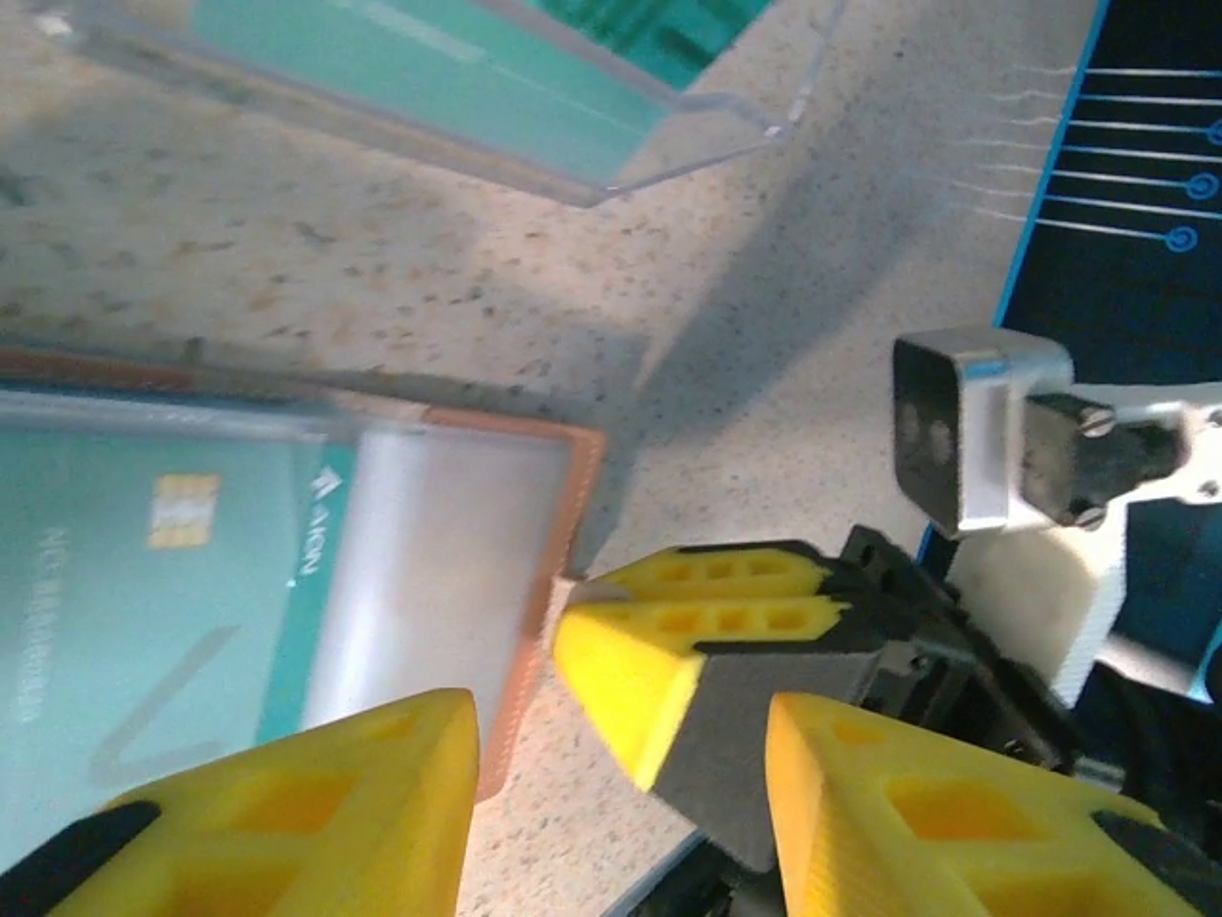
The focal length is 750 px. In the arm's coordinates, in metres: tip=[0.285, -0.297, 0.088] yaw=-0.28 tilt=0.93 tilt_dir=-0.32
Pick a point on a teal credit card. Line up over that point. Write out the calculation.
Teal credit card: pixel (167, 562)
Where the gripper would land: (308, 538)
Gap right in the image ~ -0.022 m
Gap up in the image ~ 0.008 m, ignoring height (the point only appears below the landing spot because of the viewpoint)
Image right, in the arm's axes = (cos(yaw), sin(yaw)) = (cos(-0.28), sin(-0.28)) = (0.961, -0.276)
Image up, in the arm's axes = (-sin(yaw), cos(yaw)) = (0.276, 0.961)
Move = gap right * image right + gap up * image up = -0.022 * (0.961, -0.276) + 0.008 * (0.276, 0.961) = (-0.019, 0.014) m
New position = tip + move = (0.285, -0.297) + (-0.019, 0.014) = (0.266, -0.283) m
Length of the move = sqrt((-0.019)**2 + 0.014**2) = 0.024 m
Lined up before moving (within 0.02 m)? 0.024 >= 0.02, so no
